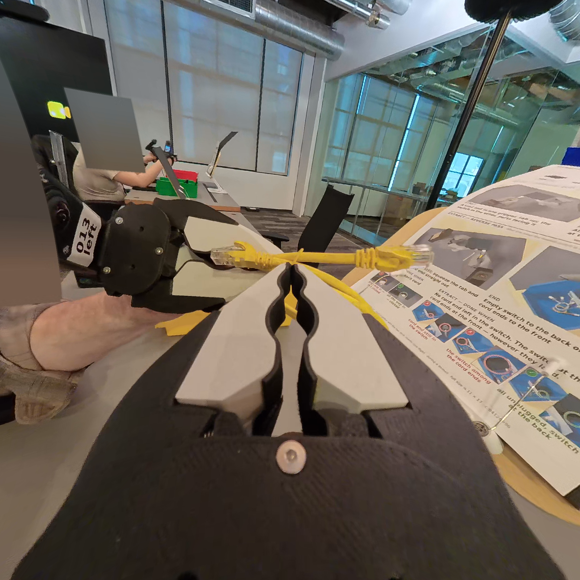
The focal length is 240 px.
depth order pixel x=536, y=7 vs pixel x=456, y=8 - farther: Pixel x=456, y=8
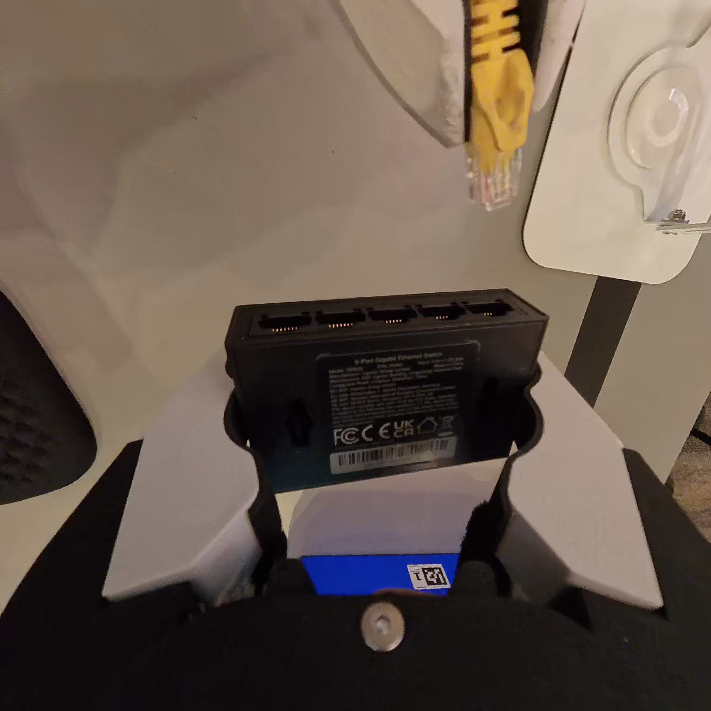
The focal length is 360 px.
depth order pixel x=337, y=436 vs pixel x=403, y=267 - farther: Pixel x=403, y=267
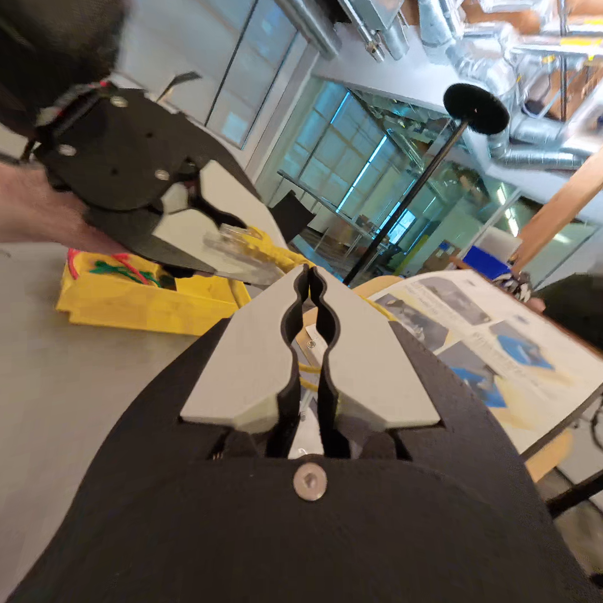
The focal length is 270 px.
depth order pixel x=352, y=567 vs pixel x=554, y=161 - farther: Pixel x=554, y=161
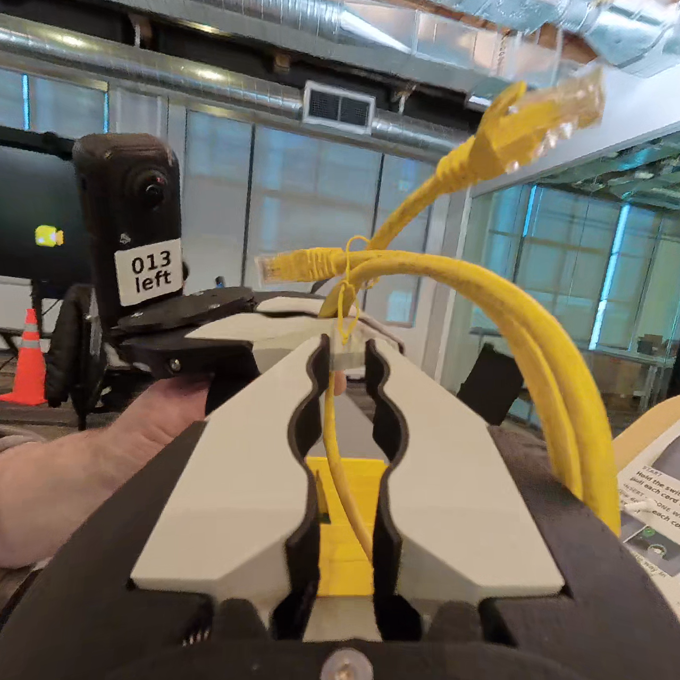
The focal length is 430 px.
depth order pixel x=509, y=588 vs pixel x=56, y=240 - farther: Pixel x=56, y=240
